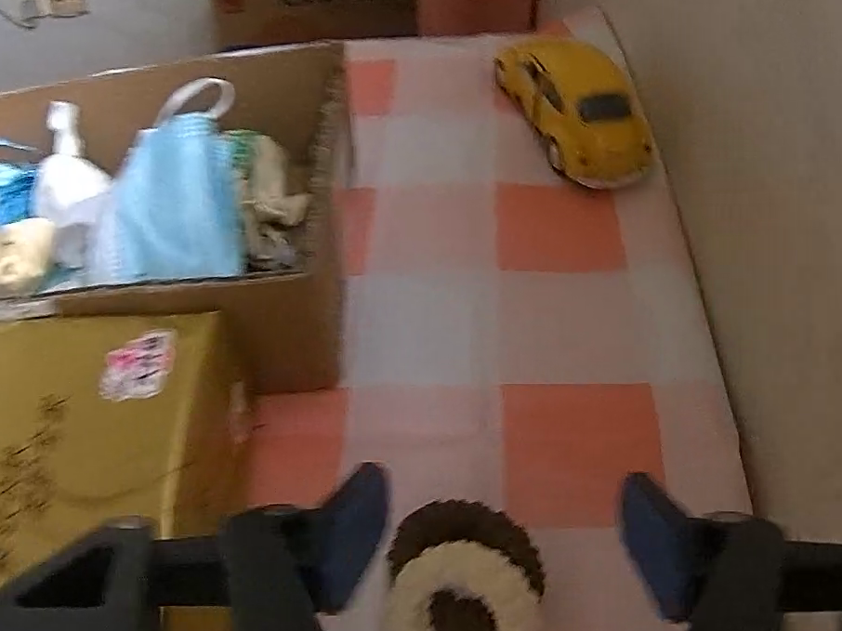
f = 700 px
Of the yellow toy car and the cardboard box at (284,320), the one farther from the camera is the yellow toy car.
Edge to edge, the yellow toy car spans 5.1 cm.
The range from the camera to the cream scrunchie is 17.4 cm.
